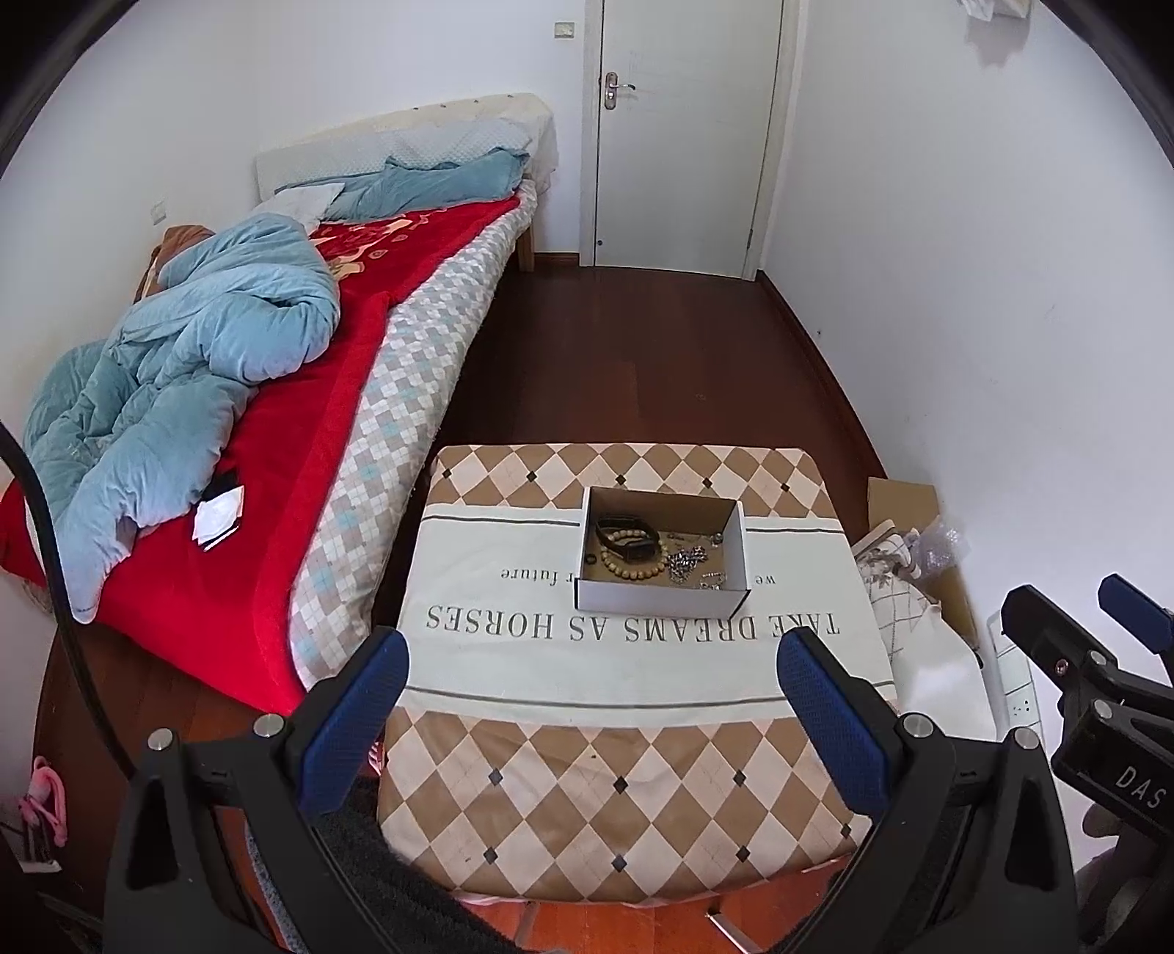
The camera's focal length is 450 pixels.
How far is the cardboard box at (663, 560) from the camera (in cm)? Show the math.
Real size ≈ 14.2 cm
Edges: (658, 617), (671, 494)
Size in pixels = √((671 - 658)² + (617 - 494)²) = 124 px
Distance from the camera = focal length × real size / size in pixels = 450 × 14.2 / 124 = 51.5 cm
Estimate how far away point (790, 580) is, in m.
0.518
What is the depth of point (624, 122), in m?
1.504
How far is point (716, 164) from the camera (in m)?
1.640
